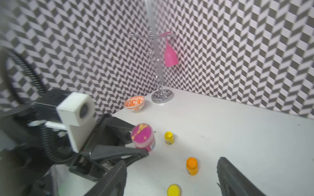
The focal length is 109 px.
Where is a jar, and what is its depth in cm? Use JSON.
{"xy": [143, 136], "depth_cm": 16.2}
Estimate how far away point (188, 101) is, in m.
0.649
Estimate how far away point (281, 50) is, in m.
0.376
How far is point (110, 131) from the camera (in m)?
0.209
